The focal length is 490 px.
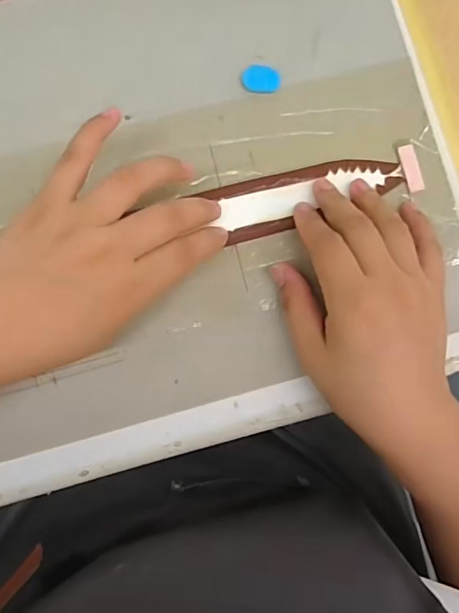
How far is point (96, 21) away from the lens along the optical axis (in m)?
0.301

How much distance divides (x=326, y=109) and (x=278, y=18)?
65 millimetres

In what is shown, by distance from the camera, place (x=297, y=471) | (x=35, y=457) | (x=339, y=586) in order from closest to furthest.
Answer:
(x=339, y=586)
(x=35, y=457)
(x=297, y=471)

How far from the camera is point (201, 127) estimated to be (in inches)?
12.14

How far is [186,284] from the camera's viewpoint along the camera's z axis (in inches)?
11.84

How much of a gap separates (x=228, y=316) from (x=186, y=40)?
174 mm

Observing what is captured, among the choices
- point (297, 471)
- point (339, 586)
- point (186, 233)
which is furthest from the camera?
point (297, 471)

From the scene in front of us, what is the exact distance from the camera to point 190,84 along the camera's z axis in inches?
12.15

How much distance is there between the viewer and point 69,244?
0.234 meters

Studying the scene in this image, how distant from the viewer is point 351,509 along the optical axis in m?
0.285

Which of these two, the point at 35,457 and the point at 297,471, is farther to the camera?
the point at 297,471

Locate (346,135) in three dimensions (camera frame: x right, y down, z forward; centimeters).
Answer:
(7.4, -10.8, 31.1)

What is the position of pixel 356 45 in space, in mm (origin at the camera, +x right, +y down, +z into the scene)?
(80, -165, 313)

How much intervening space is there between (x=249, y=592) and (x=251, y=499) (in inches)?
3.50

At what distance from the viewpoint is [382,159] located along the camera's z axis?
31.2 cm

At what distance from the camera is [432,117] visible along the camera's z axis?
311 mm

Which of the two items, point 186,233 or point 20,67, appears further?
point 20,67

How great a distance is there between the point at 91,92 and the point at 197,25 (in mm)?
79

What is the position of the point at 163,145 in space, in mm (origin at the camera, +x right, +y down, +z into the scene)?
(-41, -99, 303)

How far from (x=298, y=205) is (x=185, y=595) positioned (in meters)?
0.219

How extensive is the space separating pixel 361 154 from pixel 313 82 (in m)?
0.055

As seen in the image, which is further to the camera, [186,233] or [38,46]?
[38,46]

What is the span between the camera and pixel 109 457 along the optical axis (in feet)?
0.971
